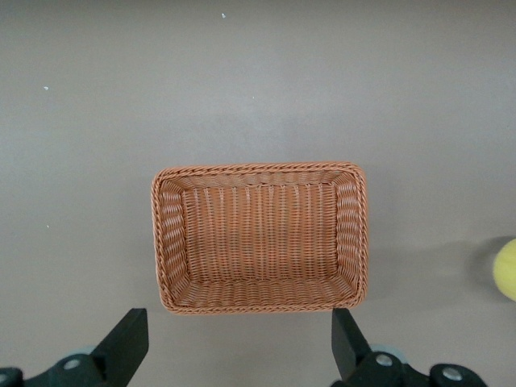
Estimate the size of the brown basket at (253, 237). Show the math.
Real size ≈ 33.7 cm
Edge pixels: (155, 240), (366, 235)
Size in pixels = √((366 − 155)² + (240 − 235)²) = 211 px
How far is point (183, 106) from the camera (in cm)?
54.2
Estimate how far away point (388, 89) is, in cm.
54.0
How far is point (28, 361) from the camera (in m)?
0.591
